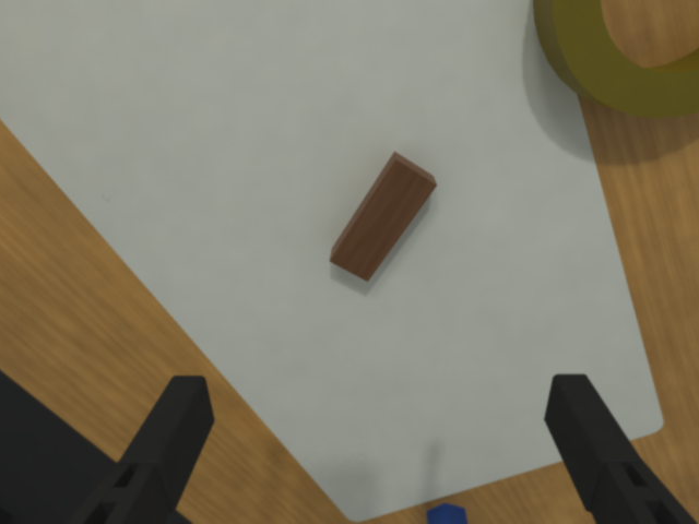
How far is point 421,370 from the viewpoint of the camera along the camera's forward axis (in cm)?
29.1

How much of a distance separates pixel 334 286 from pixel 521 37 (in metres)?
0.161

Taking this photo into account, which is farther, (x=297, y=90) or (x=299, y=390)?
(x=299, y=390)

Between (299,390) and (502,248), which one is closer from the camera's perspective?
(502,248)

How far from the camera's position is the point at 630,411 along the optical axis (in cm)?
30.0

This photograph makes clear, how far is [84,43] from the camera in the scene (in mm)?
209

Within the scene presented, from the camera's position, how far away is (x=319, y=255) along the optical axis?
255 mm

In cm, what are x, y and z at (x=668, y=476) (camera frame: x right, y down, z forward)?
(25.1, 16.9, 33.1)

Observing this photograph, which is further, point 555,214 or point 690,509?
point 690,509

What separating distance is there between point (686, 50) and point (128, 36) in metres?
0.257

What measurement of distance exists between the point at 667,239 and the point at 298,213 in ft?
0.683

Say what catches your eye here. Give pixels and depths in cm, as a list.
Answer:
- block (382, 216): 22.4 cm

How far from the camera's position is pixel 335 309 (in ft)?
0.891

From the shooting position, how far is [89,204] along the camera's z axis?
0.247 m

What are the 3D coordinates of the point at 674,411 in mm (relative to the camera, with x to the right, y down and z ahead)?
(231, 106, 298)

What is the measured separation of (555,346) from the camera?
27.7 centimetres

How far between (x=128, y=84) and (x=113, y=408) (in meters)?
0.225

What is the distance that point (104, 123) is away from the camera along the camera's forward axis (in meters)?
0.226
